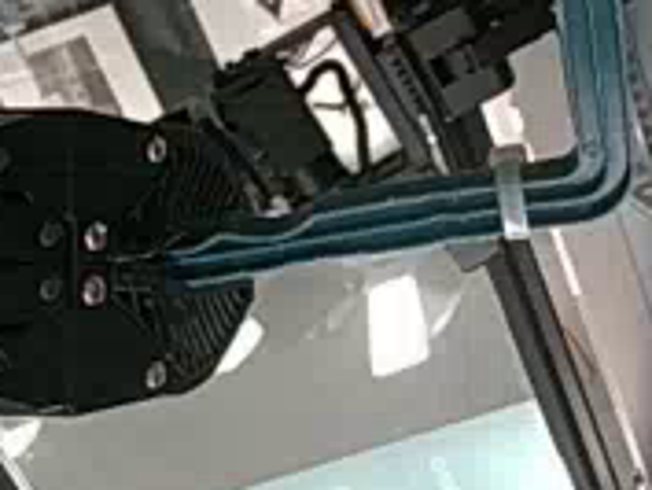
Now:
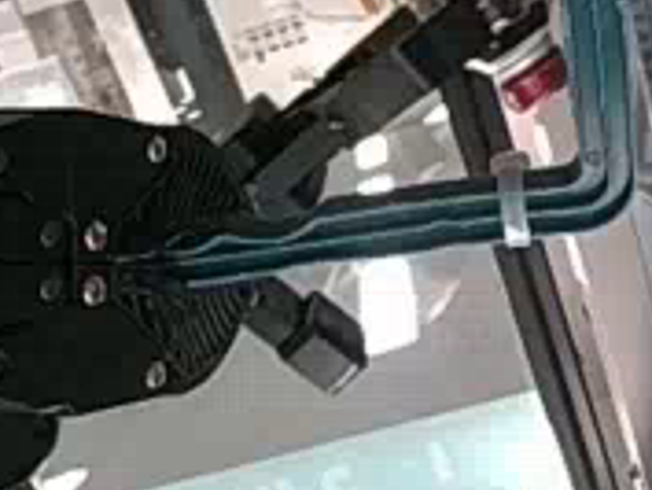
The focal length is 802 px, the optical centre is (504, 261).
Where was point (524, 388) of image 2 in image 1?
[524, 398]
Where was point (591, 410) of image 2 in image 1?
[591, 417]
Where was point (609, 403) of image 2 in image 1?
[609, 409]
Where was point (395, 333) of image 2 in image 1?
[392, 349]
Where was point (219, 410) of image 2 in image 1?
[223, 434]
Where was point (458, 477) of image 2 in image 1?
out of view
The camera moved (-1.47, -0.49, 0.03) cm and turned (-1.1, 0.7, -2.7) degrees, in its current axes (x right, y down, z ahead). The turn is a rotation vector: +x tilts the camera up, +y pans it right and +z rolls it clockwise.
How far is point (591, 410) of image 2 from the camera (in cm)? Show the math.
Same point in image 1: (591, 417)
Lens distortion: small
Corrected for the turn = (591, 417) rotated by (1.1, -0.7, 2.7) degrees = (574, 405)
Parallax in x = 574 - 591 = -17 px
Pixels from centre = 574 - 504 = 70 px
Depth = (focal length × move right - pixels from centre × move ahead) / parallax = (802 × (-1.47) - 70 × 0.03) / (-17) = (-1178.94 - 2.1) / (-17) = -1181.04 / (-17) = 69.5 cm
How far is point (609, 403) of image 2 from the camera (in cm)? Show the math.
Same point in image 1: (609, 409)
Lens distortion: small
Corrected for the turn = (609, 409) rotated by (1.1, -0.7, 2.7) degrees = (592, 397)
Parallax in x = 592 - 609 = -17 px
Pixels from centre = 592 - 504 = 88 px
Depth = (focal length × move right - pixels from centre × move ahead) / parallax = (802 × (-1.47) - 88 × 0.03) / (-17) = (-1178.94 - 2.64) / (-17) = -1181.58 / (-17) = 69.5 cm
